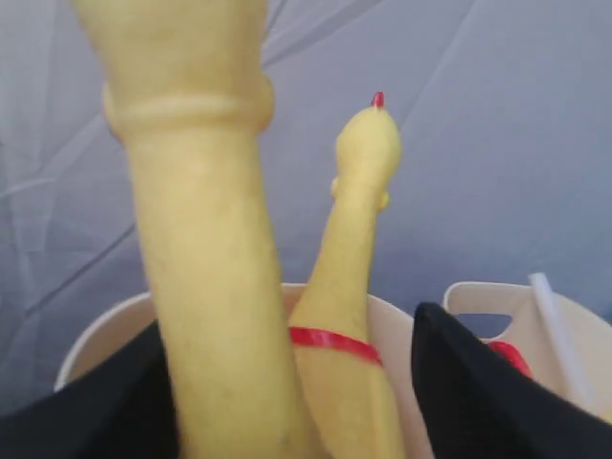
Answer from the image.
Is point (393, 270) nearer the camera than point (501, 142), or is it the reverse?
point (501, 142)

how far away is point (290, 293) from the camera in this shot
In inches, please.
8.6 inches

Find the difference in distance from the camera, point (498, 266) versus point (70, 225). In inches, please.
8.3 inches

So how far is point (70, 225) from point (393, 270) in inches?
12.6 inches

Check: point (373, 374) nearer than 15 inches to camera? Answer yes or no.
yes

Is point (327, 346) more than 17 inches from where the picture was taken? Answer yes or no.
no

